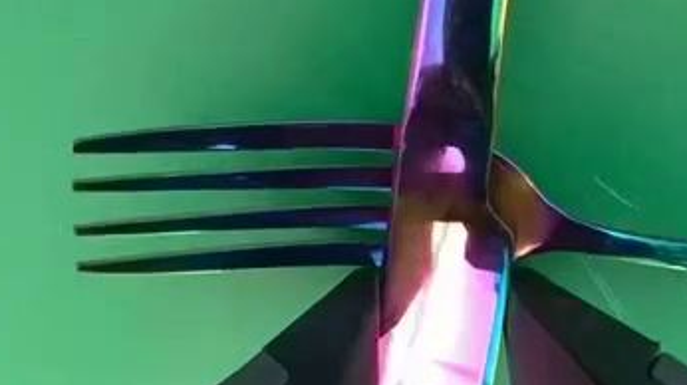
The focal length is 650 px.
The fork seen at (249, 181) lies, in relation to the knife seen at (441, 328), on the left side of it in the image.
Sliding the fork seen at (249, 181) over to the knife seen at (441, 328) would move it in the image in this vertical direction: down.
